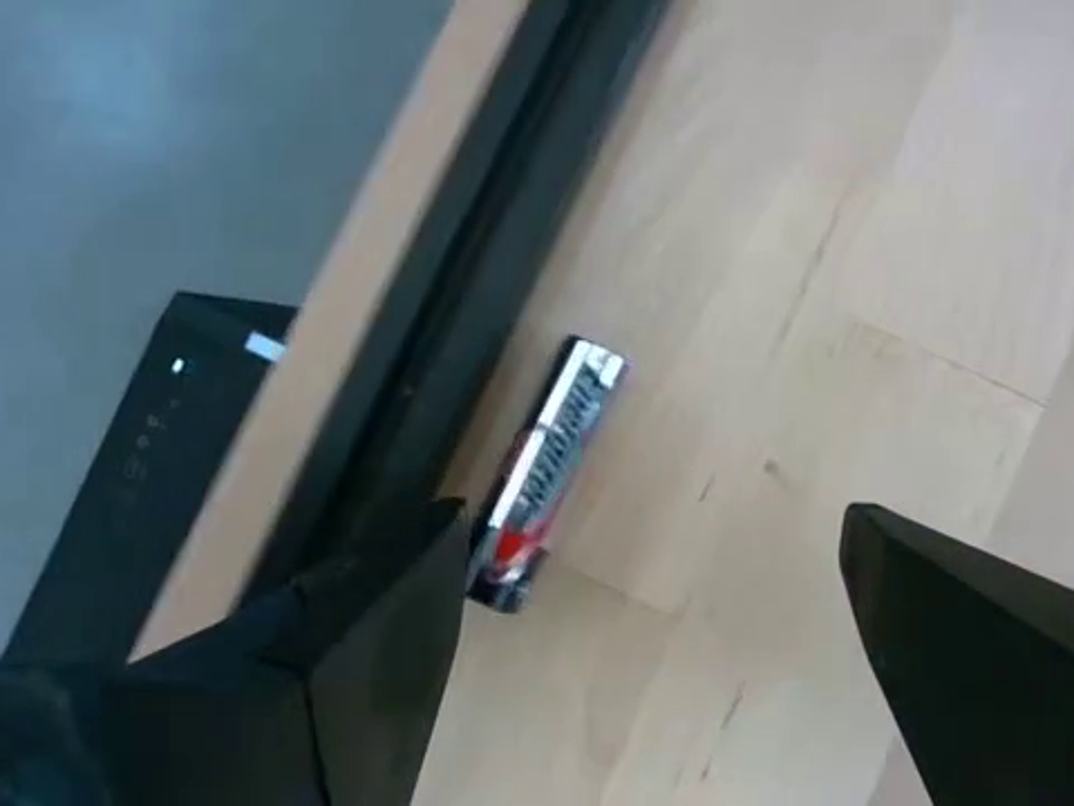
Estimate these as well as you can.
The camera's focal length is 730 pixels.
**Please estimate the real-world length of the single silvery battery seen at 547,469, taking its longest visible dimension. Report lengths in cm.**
about 4.9 cm

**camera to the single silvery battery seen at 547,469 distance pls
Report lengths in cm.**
about 12.6 cm

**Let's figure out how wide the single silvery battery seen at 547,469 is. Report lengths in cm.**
about 1.2 cm

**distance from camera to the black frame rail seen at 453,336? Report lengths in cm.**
about 12.2 cm

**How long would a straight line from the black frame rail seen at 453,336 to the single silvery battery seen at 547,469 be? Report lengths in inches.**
about 1.1 in

